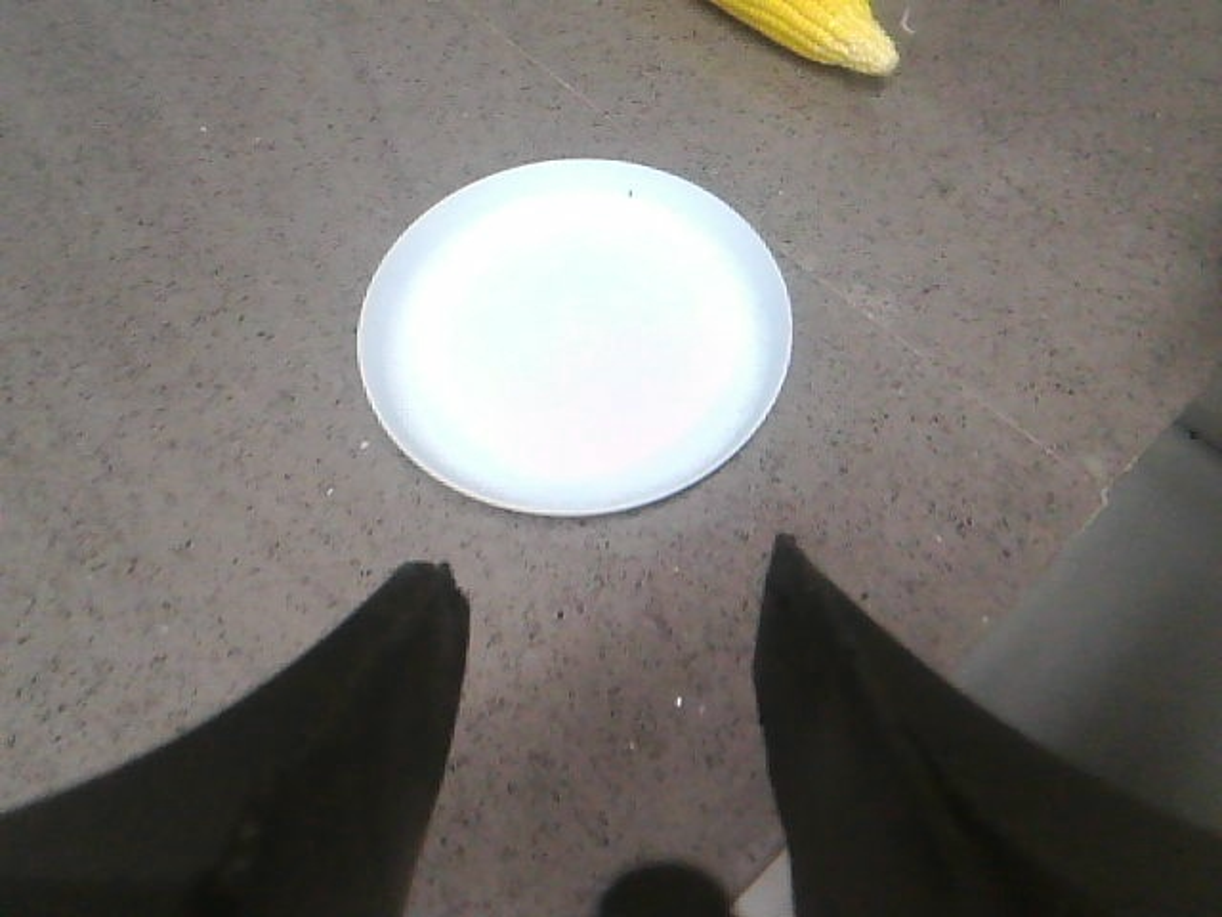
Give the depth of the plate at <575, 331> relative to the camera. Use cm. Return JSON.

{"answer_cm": 41.5}

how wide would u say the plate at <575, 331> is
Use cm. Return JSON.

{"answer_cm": 18.2}

